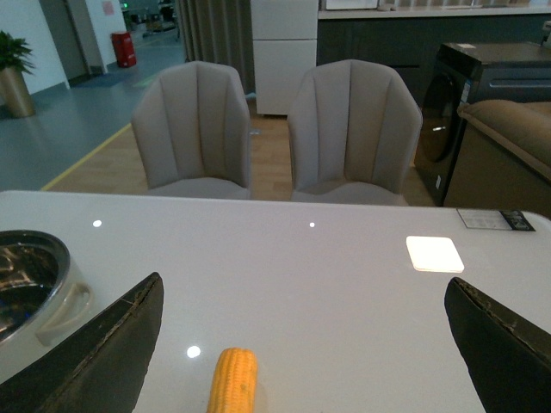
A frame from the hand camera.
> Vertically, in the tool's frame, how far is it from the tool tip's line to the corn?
Down by 284 mm.
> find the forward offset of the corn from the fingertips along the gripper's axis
157 mm.
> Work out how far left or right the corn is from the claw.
Left by 54 mm.
